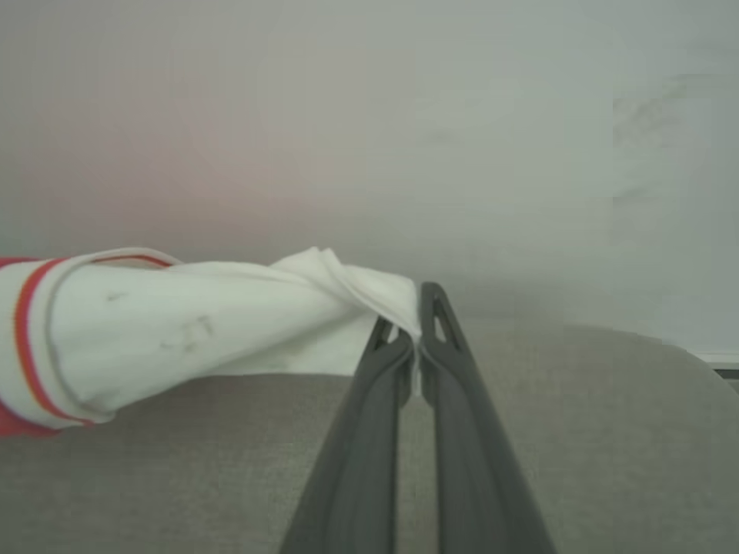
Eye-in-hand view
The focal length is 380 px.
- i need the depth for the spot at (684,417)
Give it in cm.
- Maybe 22.5 cm.
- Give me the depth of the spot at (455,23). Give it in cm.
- Looks like 27.1 cm.
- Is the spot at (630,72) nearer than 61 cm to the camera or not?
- yes
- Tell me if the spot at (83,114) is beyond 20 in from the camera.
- no
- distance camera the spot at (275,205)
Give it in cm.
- Roughly 40.4 cm.
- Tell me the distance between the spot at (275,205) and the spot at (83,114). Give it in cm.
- approx 17.8 cm
